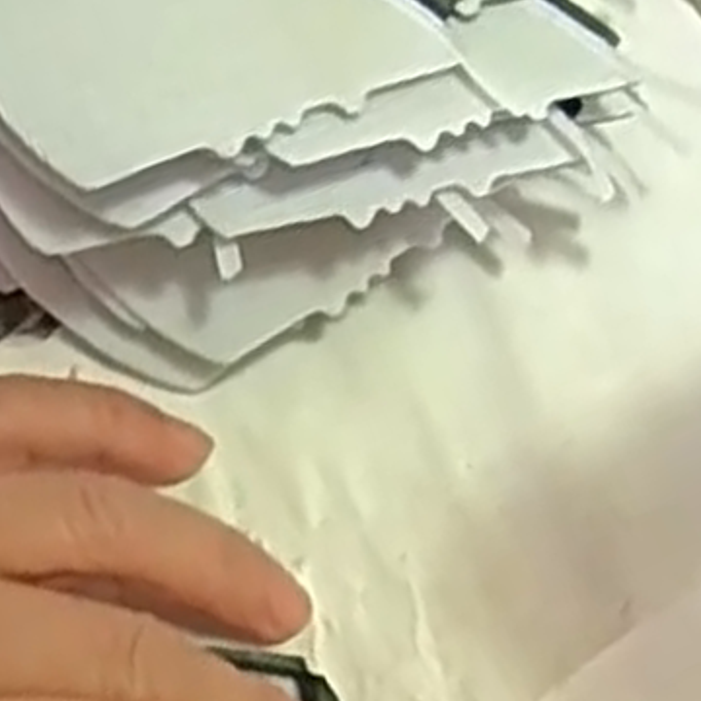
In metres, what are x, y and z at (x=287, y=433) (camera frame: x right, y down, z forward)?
(-0.012, 0.016, 0.293)

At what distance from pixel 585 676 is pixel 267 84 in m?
0.124

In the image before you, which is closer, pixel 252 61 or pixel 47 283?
pixel 252 61

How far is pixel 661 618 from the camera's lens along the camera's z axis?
11.02 inches

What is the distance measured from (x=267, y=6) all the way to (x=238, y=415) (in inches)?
3.27

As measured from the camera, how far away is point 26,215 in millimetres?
258

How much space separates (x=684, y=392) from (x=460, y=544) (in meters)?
0.053

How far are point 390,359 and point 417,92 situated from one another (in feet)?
0.206

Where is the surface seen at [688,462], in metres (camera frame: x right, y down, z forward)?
(0.065, 0.022, 0.287)

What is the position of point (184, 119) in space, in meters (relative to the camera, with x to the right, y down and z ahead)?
(-0.027, -0.037, 0.241)

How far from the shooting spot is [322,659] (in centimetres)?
28.1

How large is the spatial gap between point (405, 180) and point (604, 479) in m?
0.072

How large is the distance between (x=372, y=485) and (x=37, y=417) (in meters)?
0.066

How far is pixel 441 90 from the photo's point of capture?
0.832ft

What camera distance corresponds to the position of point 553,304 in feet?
0.975

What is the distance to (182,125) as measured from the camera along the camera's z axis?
24.0cm

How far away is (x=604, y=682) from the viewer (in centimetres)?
27.8

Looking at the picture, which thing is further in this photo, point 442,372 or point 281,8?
point 442,372

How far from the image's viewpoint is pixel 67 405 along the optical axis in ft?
0.899

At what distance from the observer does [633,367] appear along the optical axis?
0.960ft
